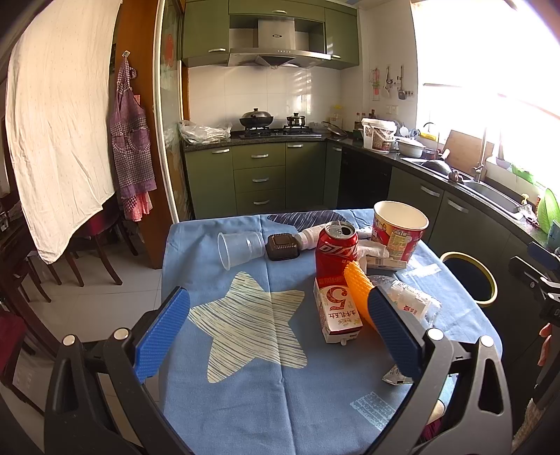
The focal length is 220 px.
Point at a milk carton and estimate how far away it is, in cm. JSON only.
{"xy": [335, 309], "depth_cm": 30.0}
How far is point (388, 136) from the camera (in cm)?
120.1
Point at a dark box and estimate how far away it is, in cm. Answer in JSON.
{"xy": [283, 246], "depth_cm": 45.8}
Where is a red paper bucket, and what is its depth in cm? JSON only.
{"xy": [398, 229], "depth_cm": 36.9}
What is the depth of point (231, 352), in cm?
27.2
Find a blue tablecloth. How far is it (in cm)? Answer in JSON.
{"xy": [244, 403], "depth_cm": 20.3}
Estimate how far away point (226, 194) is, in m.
1.87
